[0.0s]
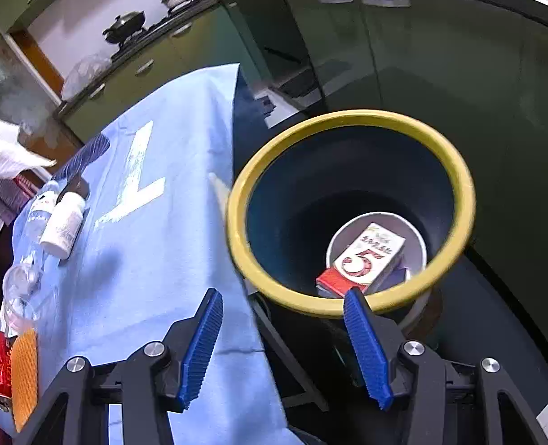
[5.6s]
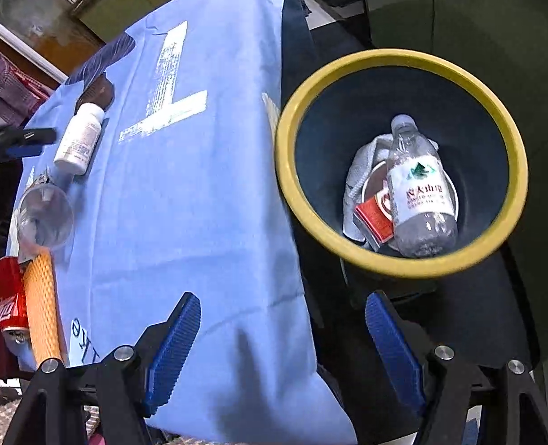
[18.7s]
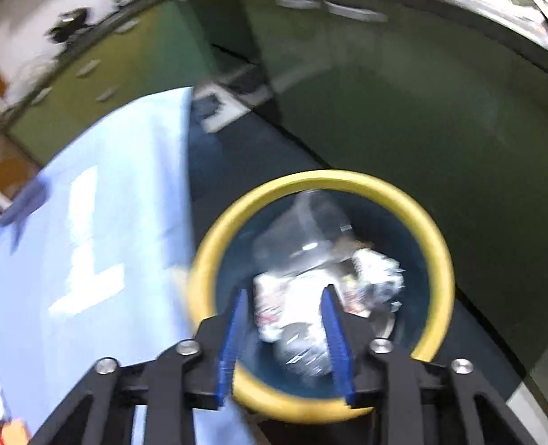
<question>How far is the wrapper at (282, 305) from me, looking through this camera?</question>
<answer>272 mm</answer>
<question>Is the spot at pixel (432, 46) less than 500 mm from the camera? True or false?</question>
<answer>true</answer>
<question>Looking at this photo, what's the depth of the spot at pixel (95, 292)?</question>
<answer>221 mm</answer>
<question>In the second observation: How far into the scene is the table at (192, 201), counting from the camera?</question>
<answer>203 mm</answer>
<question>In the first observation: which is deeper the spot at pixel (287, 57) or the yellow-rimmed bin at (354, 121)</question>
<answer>the spot at pixel (287, 57)</answer>
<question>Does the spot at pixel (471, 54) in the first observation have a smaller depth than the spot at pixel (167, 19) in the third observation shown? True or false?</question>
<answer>true</answer>
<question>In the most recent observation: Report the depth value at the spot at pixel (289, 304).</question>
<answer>261 mm</answer>
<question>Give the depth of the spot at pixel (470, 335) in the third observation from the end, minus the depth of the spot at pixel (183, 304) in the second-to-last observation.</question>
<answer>506 mm</answer>
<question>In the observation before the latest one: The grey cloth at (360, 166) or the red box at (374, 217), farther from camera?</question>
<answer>the grey cloth</answer>
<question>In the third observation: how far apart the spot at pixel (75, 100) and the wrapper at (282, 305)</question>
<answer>1737 mm</answer>
